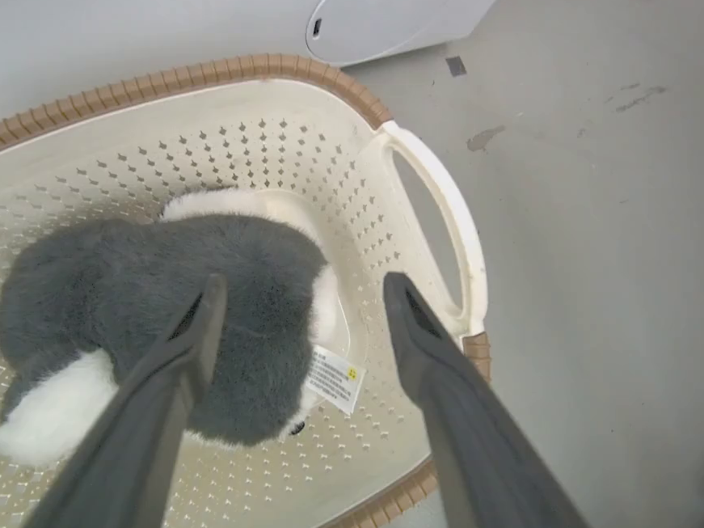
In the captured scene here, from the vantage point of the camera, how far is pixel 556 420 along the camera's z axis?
37.4cm

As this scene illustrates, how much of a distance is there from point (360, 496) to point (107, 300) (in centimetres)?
16.3

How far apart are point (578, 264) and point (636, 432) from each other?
0.536ft

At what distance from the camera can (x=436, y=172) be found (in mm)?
196

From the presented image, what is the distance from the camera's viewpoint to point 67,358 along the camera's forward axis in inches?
7.91

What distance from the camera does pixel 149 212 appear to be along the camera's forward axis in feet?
0.99

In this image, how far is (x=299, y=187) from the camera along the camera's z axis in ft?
1.04

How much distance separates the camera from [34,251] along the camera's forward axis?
232 mm

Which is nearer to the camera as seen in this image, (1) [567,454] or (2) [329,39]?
(2) [329,39]

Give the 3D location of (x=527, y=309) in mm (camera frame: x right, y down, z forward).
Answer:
(161, 42, 385)

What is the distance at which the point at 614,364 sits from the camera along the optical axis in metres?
0.39

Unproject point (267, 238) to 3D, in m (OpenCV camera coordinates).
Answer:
(-0.048, -0.014, 0.221)

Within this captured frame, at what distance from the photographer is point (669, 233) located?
423 mm

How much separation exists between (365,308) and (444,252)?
4.21 inches

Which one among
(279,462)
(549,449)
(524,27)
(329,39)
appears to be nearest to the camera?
(279,462)

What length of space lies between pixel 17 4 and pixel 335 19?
7.59 inches

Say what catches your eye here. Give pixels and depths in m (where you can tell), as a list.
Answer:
- basket (124, 90): 0.195 m
- plush (164, 297): 0.198 m
- small tag (334, 378)

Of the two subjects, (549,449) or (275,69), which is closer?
(275,69)
